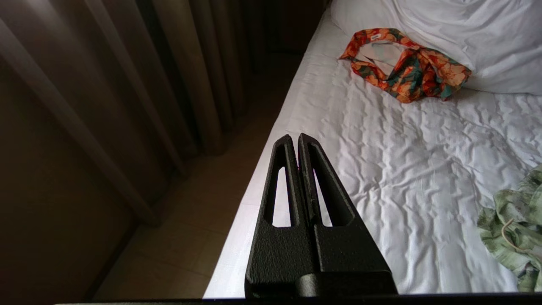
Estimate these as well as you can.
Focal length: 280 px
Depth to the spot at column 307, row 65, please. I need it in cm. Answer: 114 centimeters
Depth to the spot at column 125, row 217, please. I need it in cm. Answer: 129 centimeters
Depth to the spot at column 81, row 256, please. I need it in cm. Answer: 113 centimeters
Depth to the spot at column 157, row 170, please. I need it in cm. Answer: 141 centimeters
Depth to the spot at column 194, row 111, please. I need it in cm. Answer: 136 centimeters
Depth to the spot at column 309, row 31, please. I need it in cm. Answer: 202 centimeters
